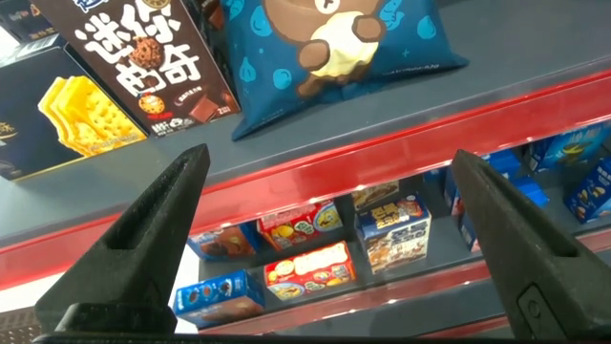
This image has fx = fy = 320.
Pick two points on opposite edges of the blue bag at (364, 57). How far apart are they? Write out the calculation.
Physical span ≈ 16.7 cm
Edges: (232, 69), (450, 50)
Span in pixels = sqrt((450 - 232)^2 + (69 - 50)^2) = 219 px
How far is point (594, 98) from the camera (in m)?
0.23
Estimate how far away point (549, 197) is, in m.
0.57
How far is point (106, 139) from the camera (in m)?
0.29
